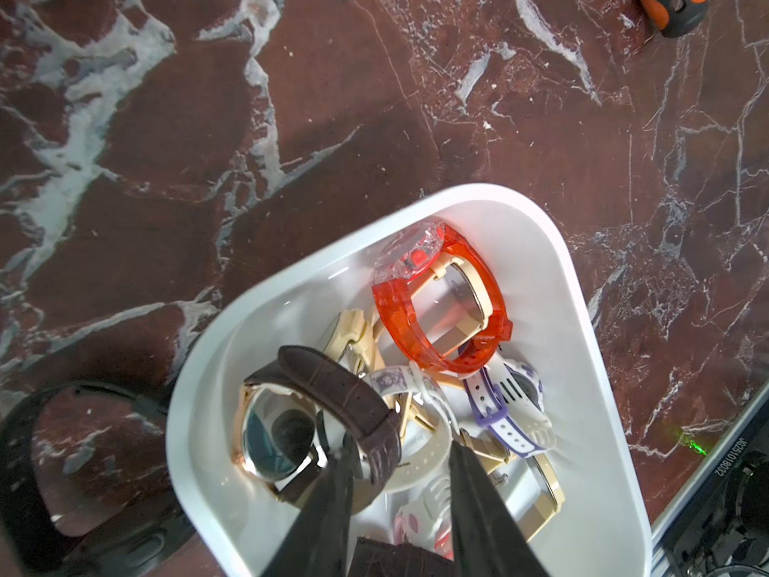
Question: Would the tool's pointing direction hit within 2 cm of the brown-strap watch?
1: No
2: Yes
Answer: 1

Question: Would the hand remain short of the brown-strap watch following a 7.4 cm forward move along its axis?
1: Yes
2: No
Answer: 2

